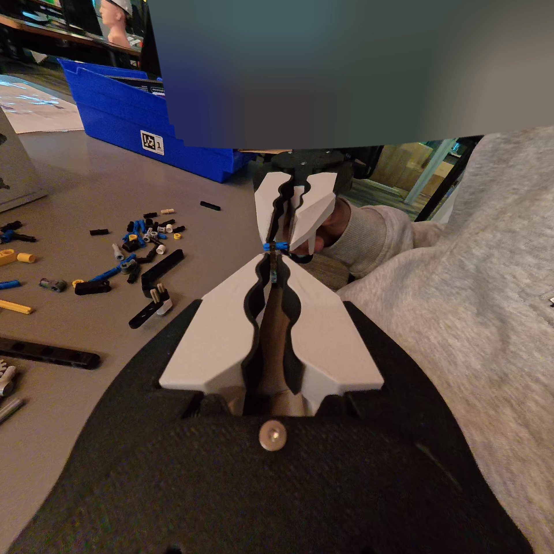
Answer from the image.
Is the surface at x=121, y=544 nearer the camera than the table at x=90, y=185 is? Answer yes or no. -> Yes.
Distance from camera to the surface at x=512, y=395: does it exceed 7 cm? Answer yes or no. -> Yes.
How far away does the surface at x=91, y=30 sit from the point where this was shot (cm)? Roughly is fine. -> 258
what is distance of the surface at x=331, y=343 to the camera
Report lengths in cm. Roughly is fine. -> 8
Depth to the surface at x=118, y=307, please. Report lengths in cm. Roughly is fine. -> 19
